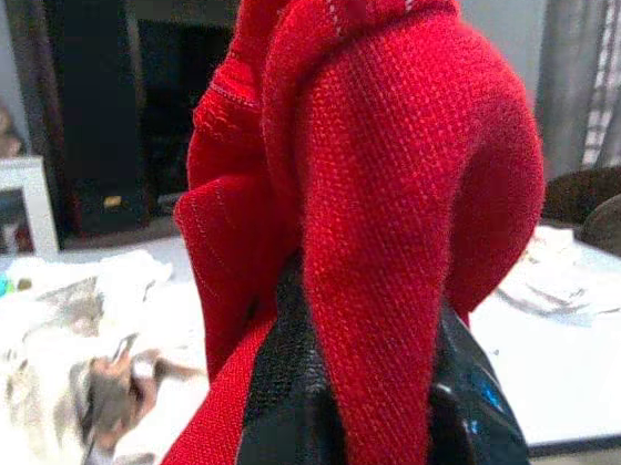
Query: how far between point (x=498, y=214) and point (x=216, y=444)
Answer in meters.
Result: ~0.066 m
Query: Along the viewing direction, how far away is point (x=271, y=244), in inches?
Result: ~3.9 in
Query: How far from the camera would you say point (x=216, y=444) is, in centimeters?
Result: ~8.2 cm
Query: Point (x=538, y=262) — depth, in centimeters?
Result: ~66.5 cm
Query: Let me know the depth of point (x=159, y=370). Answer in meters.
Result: ~0.448 m
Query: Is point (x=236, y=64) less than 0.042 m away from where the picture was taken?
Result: No
